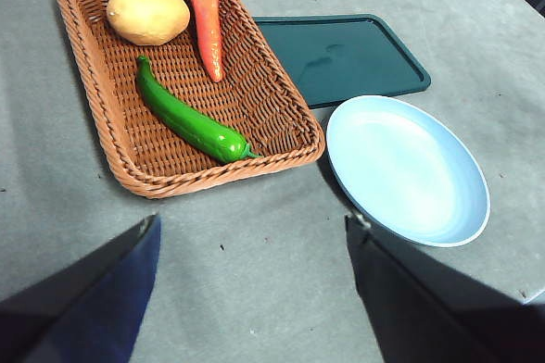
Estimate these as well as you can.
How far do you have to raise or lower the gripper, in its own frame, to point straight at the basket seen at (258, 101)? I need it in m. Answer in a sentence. The up/down offset of the basket seen at (258, 101) from the tool axis, in gripper coordinates, is 0.042 metres down.
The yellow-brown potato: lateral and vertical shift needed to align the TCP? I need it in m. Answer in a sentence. Depth aside, aligning with the yellow-brown potato needs a move of 0.106 metres to the left and 0.044 metres up.
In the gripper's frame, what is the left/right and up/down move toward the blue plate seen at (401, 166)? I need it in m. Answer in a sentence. Aligning the claw with the blue plate seen at (401, 166) in the gripper frame takes 0.169 metres to the right and 0.126 metres down.
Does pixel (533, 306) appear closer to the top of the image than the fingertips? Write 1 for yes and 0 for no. 0.
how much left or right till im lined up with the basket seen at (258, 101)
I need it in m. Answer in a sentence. Taken left-right from the claw, the basket is located 0.003 metres to the right.
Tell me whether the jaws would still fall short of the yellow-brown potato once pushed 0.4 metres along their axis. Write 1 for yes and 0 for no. 0
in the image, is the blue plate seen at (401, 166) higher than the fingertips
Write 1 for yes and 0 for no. 1.
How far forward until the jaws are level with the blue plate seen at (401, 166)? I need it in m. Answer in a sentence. Along the tool axis, the blue plate sits beyond the tool tip by 0.331 metres.
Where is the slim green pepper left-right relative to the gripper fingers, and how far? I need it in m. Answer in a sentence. Laterally, the slim green pepper lies away from the gripper tips by 0.034 metres to the left.
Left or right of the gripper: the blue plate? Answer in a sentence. Compared with the jaws, the blue plate is off to the right.
